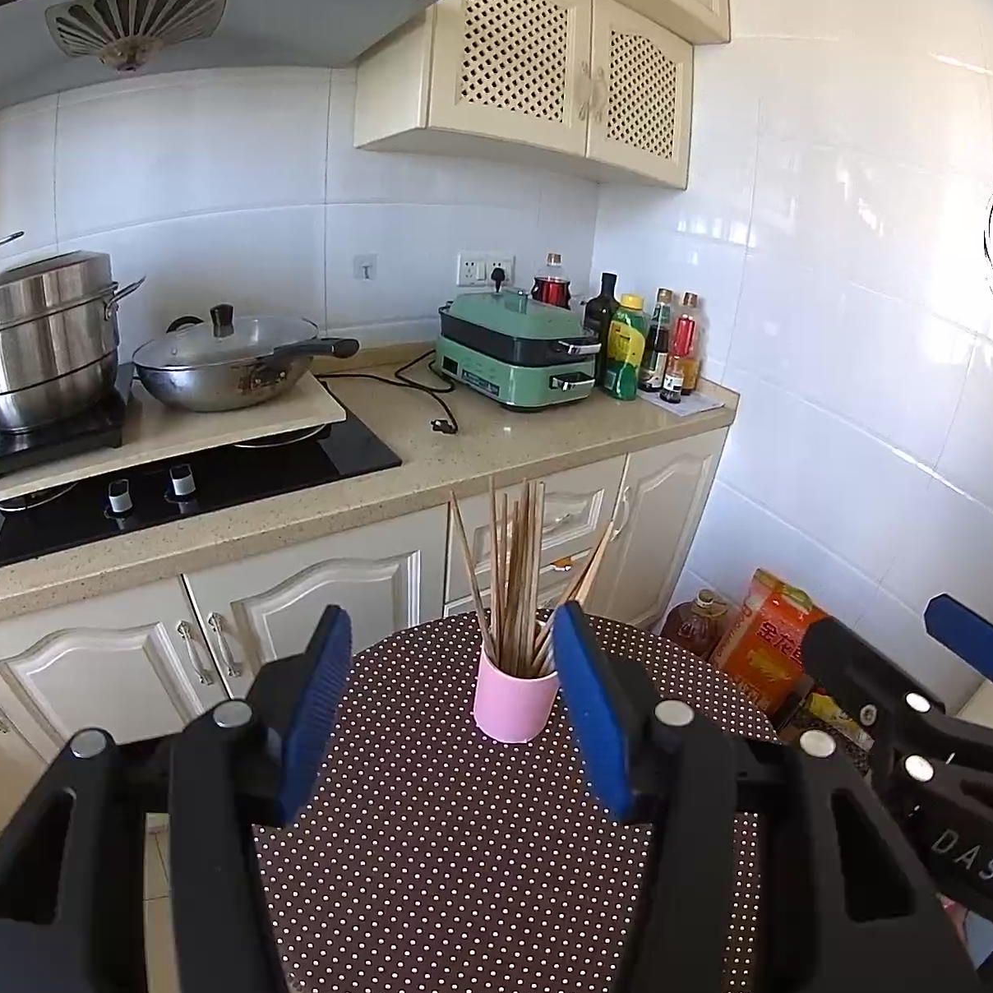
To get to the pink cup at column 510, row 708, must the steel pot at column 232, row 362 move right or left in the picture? right
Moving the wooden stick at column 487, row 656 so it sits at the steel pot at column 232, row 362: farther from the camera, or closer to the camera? farther
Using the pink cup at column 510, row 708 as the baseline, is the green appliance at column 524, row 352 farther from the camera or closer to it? farther
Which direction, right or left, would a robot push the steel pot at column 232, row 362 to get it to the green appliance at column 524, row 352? right
